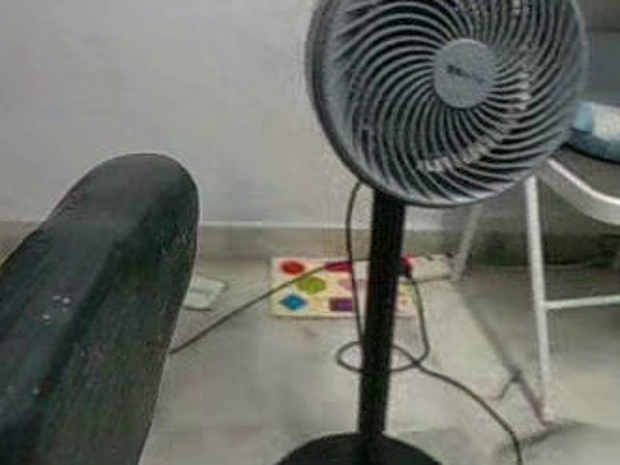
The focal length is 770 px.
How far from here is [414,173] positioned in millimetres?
674

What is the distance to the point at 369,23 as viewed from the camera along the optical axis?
611mm

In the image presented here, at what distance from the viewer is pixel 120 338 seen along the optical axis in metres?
0.075

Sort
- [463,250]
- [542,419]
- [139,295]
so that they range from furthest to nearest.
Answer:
[463,250] → [542,419] → [139,295]

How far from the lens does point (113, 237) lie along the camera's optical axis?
0.076 meters

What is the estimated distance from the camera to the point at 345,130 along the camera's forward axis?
63.6cm

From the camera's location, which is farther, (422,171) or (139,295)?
(422,171)

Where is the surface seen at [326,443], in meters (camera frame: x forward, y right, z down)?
(1.092, 0.026, 0.289)

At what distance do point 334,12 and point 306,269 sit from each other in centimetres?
92.7

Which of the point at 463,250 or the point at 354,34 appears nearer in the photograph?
the point at 354,34

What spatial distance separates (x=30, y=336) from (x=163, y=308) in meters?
0.028

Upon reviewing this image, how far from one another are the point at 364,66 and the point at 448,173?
0.428ft

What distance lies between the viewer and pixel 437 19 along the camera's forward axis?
62.7cm

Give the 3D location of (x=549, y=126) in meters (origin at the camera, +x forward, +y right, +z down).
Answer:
(0.683, 0.221, -0.098)

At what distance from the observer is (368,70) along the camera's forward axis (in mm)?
626

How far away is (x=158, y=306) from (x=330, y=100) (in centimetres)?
54.7

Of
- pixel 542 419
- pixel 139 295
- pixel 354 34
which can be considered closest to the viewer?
pixel 139 295

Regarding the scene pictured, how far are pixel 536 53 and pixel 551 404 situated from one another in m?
0.674

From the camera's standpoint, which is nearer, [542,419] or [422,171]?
[422,171]

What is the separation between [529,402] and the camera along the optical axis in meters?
1.206

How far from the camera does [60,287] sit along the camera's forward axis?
2.71 inches

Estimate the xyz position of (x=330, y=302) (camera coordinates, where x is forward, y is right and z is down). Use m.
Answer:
(1.407, 0.039, 0.124)
